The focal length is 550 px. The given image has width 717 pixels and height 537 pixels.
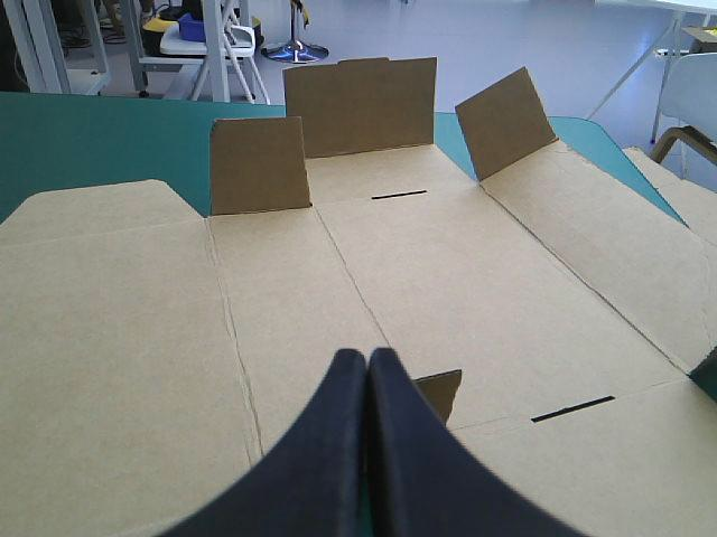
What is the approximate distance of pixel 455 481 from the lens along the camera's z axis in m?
0.071

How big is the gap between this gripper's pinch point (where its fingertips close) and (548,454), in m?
0.233

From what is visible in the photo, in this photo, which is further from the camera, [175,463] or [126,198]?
[126,198]

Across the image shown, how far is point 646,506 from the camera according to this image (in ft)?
0.955

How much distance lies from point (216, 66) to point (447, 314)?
65.54 inches

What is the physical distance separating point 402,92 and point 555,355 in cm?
32.9

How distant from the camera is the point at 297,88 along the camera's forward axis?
1.821 feet

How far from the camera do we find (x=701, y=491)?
0.301 m

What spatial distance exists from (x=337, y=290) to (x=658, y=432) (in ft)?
0.743

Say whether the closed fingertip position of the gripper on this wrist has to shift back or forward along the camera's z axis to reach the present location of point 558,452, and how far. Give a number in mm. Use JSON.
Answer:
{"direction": "forward", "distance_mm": 191}

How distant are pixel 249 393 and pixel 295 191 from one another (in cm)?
21.6

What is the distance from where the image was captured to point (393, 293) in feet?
1.380

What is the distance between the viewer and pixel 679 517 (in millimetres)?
288

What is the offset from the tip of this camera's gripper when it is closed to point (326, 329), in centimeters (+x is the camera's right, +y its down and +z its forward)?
(-2.3, 2.9, 26.3)

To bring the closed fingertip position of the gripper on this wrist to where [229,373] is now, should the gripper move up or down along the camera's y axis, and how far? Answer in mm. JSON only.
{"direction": "down", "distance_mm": 50}

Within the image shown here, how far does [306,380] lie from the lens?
13.60 inches

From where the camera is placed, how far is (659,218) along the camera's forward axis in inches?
18.87

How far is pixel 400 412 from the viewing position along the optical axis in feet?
0.297

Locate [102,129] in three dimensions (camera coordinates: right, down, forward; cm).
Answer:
(-29.1, -12.9, 63.7)

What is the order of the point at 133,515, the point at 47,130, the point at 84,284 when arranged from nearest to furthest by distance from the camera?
the point at 133,515, the point at 84,284, the point at 47,130

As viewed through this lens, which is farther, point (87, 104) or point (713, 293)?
point (87, 104)

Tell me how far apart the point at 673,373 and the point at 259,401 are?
0.271m

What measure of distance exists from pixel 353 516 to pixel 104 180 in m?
0.545

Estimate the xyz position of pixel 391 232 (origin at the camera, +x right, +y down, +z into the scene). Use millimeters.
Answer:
(30, -9, 492)

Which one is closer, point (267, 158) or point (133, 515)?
point (133, 515)

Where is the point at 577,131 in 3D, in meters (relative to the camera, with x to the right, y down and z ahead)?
(0.288, -0.146, 0.730)

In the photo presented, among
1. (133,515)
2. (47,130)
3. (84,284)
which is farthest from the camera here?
(47,130)
